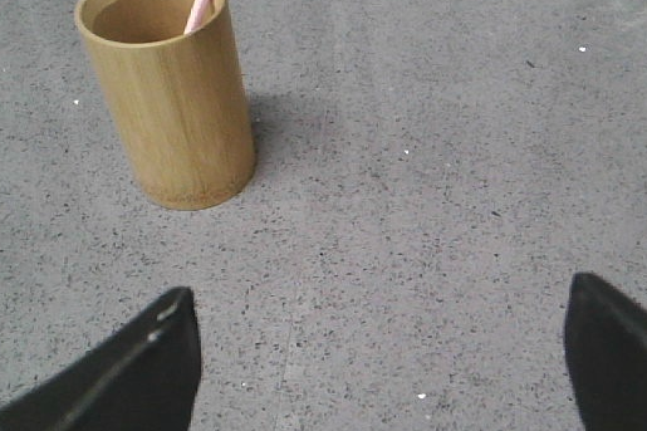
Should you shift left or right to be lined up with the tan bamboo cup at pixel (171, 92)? left
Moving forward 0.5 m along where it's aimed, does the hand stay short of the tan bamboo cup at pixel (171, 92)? No.
